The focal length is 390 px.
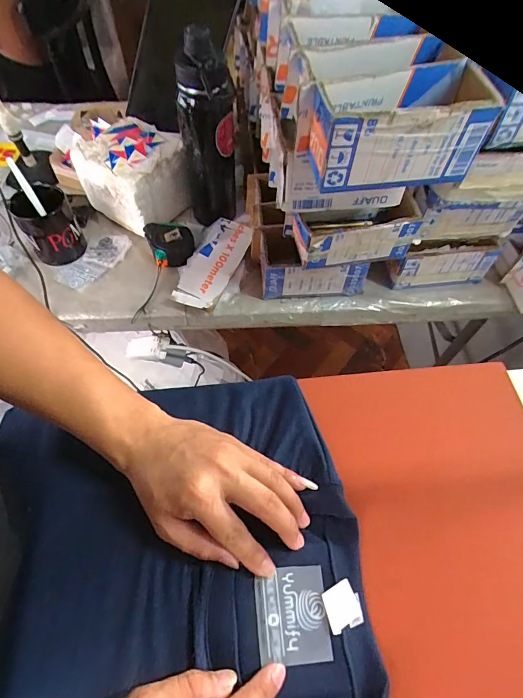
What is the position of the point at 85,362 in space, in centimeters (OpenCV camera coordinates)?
(-14.4, 1.1, 31.7)

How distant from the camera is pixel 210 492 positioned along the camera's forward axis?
0.277 metres

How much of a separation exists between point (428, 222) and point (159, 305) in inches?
16.14

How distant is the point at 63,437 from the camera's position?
35.9 centimetres

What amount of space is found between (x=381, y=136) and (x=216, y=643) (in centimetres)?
41.5

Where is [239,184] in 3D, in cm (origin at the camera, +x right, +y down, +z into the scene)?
(-4.4, -32.8, 77.6)

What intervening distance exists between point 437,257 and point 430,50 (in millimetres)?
258

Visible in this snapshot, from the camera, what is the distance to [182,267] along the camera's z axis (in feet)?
2.068

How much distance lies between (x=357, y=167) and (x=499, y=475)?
12.12 inches

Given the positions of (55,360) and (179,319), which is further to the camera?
(179,319)

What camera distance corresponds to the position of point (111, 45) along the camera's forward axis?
2.008 m

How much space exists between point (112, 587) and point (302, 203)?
0.435m

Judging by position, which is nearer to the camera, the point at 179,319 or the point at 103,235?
the point at 179,319

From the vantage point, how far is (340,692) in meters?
0.265

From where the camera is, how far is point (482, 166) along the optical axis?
1.467 feet

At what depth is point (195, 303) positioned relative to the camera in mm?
582

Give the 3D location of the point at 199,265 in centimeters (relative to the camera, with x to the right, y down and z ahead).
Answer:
(-10.1, -13.6, 63.0)

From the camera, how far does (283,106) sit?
1.392 feet

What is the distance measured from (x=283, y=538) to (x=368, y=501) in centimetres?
9.0

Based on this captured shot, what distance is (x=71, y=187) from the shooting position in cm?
72.9

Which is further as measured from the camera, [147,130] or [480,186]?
[147,130]

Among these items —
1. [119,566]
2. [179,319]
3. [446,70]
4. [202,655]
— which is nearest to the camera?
[202,655]

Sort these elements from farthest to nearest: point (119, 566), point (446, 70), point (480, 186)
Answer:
point (480, 186) > point (446, 70) > point (119, 566)
